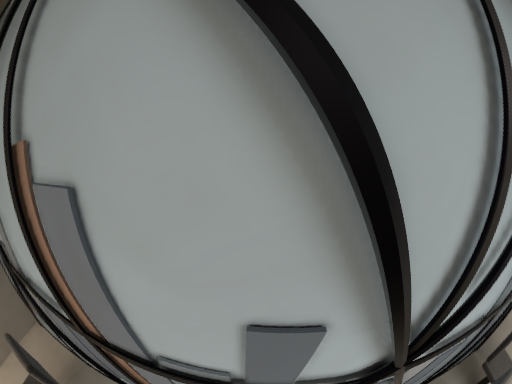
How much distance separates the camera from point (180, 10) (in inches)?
5.14

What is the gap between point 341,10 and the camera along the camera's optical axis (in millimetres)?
122

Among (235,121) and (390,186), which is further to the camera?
(235,121)

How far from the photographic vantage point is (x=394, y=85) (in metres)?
0.142

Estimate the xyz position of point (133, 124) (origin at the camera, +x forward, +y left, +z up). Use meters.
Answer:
(0.172, 0.133, 0.073)

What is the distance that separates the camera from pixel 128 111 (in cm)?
16.8

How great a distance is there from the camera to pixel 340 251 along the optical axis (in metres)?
0.201

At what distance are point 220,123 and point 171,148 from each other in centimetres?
5.6

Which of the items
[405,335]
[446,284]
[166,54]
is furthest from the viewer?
[446,284]

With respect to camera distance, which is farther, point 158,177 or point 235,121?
point 158,177

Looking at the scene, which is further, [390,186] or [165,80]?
[165,80]

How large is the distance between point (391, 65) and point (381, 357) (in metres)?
0.629

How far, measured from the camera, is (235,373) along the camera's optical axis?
334 millimetres

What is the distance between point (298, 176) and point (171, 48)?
0.185 meters

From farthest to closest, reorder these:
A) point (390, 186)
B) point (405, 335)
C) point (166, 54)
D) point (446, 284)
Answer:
point (446, 284), point (405, 335), point (166, 54), point (390, 186)

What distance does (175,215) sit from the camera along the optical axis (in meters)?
0.200

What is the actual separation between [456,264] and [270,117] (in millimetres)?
417

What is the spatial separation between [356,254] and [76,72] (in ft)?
1.470

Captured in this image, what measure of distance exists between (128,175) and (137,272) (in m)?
0.151

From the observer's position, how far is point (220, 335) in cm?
26.9

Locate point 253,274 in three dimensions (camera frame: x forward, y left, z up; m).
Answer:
(0.218, 0.003, -0.099)

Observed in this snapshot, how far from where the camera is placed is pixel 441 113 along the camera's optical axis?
0.464ft

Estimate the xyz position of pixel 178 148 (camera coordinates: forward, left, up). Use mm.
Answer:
(178, 77, 43)
